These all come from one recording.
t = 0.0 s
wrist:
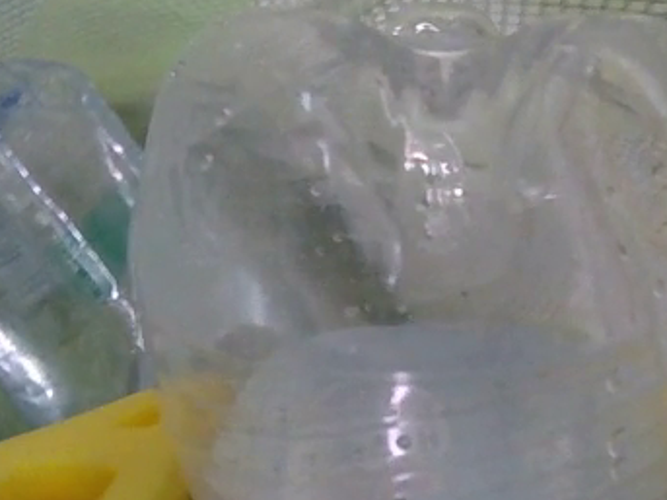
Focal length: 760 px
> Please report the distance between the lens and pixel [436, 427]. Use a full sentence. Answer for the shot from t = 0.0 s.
Relative to the camera, pixel [436, 427] sits at a depth of 58 mm.
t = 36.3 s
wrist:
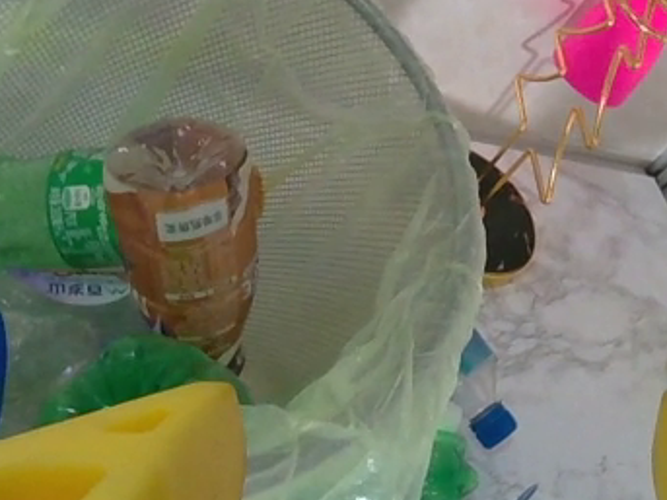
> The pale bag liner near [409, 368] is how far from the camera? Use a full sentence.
The depth of the pale bag liner near [409, 368] is 225 mm.
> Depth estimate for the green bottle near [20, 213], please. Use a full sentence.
The image puts the green bottle near [20, 213] at a depth of 385 mm.
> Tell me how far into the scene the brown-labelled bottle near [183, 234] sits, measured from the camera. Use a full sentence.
From where the picture was taken, the brown-labelled bottle near [183, 234] is about 316 mm away.
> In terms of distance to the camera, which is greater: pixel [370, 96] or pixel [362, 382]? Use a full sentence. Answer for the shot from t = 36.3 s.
Of pixel [370, 96] and pixel [362, 382], the one with the larger depth is pixel [370, 96].
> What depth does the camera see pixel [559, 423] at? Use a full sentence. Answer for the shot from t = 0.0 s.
From the look of it, pixel [559, 423] is 60 mm from the camera.
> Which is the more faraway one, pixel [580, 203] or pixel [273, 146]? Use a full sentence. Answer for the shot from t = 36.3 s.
Seen from the camera, of pixel [580, 203] and pixel [273, 146] the further one is pixel [580, 203].
